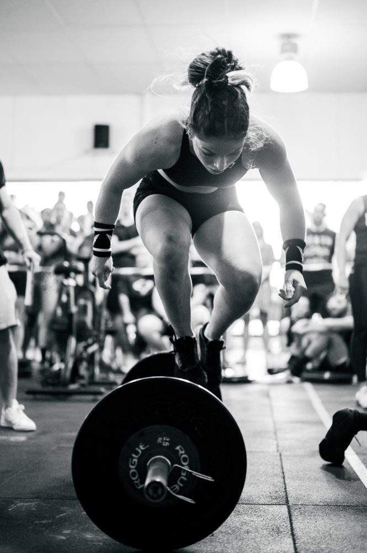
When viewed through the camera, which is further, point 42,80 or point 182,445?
point 42,80

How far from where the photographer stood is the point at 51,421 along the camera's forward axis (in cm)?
355

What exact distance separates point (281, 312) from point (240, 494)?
5.55m

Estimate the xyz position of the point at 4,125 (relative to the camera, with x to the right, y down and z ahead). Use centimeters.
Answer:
(-238, -200, 830)

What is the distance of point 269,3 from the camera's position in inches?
206

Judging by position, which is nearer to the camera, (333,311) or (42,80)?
(333,311)

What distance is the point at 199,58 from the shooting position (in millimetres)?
1769

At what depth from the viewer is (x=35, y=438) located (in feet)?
9.84

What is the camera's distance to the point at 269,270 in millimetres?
6391

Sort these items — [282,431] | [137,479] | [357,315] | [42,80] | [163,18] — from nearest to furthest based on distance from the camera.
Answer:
1. [137,479]
2. [282,431]
3. [357,315]
4. [163,18]
5. [42,80]

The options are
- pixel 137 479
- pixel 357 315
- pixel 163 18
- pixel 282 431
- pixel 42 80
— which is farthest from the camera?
pixel 42 80

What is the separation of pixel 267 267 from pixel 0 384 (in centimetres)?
379

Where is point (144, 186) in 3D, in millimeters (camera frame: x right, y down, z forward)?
(-137, -314, 2170)

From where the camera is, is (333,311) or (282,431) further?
(333,311)

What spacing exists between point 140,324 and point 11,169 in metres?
3.77

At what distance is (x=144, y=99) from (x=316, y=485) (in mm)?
6807

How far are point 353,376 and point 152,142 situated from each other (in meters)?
4.34

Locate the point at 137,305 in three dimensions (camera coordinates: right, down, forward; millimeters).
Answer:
(-438, 274, 5879)

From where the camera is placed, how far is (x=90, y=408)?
4.08 meters

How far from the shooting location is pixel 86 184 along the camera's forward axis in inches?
328

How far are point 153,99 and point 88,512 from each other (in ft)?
23.7

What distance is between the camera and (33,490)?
203 centimetres

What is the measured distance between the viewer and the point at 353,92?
7875 mm
